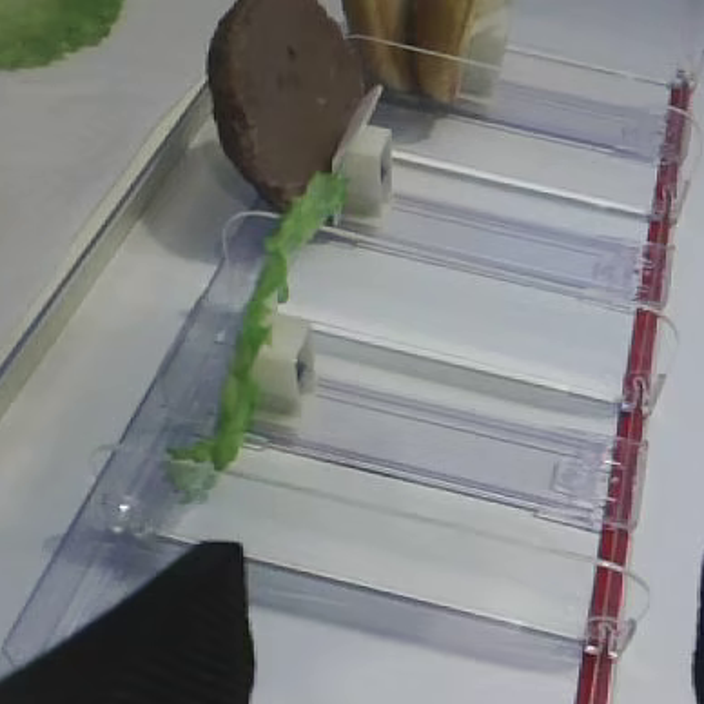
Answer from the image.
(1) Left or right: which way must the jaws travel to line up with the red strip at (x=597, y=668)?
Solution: Right
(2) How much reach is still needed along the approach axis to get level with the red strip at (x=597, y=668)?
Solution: 0.137 meters
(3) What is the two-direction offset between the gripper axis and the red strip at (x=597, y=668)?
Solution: Right by 0.040 meters, down by 0.122 meters
